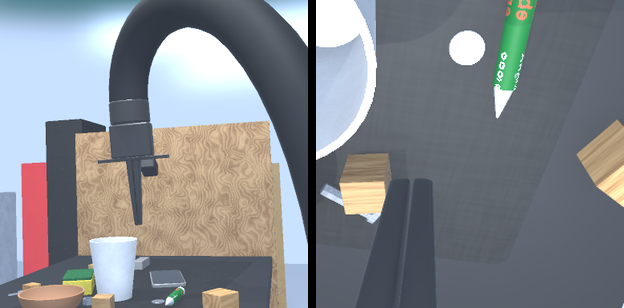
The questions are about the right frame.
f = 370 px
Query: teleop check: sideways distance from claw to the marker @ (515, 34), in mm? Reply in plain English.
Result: About 53 millimetres right, I think.
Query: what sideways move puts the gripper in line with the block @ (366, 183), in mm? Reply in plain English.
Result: 41 millimetres left to line up with the block @ (366, 183).
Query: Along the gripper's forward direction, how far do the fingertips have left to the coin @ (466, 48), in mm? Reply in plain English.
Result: Looks like 134 millimetres.
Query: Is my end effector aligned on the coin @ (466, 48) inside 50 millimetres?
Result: yes
